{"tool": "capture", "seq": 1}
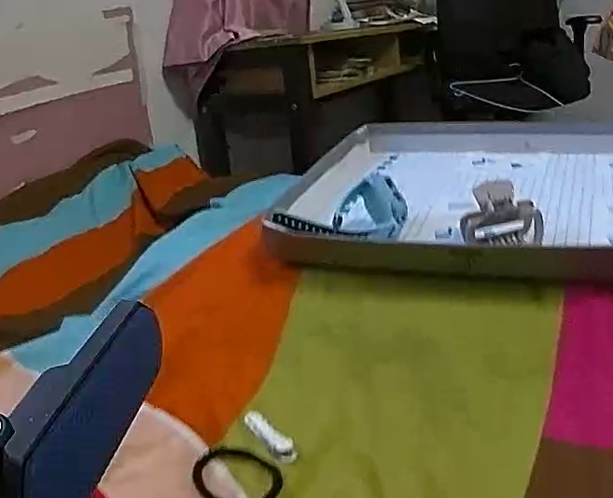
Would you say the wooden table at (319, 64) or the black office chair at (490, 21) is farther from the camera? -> the black office chair
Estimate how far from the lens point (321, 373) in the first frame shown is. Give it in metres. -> 0.436 m
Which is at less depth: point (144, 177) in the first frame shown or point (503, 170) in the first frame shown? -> point (503, 170) in the first frame shown
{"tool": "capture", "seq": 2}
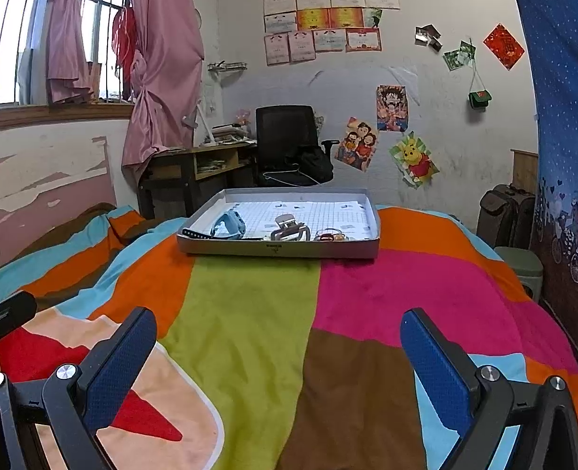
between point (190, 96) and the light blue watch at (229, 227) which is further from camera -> point (190, 96)
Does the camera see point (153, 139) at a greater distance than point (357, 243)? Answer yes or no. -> yes
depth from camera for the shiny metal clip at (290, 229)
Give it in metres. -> 0.467 m
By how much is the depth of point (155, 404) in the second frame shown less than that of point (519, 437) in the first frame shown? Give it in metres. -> 0.067 m
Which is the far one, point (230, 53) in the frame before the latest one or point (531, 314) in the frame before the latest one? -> point (230, 53) in the frame before the latest one
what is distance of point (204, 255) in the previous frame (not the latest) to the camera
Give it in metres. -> 0.589 m
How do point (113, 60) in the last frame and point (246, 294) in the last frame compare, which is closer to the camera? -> point (246, 294) in the last frame
